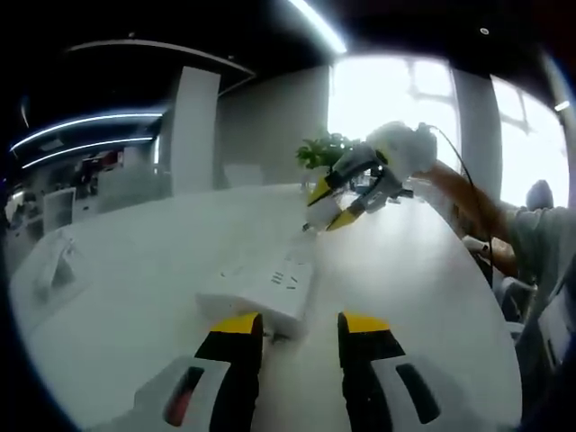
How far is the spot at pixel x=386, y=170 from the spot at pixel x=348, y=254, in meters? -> 0.142 meters.
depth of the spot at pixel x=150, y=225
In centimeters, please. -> 35.5 centimeters.
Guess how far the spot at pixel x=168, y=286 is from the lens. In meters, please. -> 0.169 meters.
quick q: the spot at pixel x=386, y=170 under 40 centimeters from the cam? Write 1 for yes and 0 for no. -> 1
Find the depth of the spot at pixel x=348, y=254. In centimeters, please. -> 29.5 centimeters.
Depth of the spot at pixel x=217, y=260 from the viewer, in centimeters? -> 23.9 centimeters.
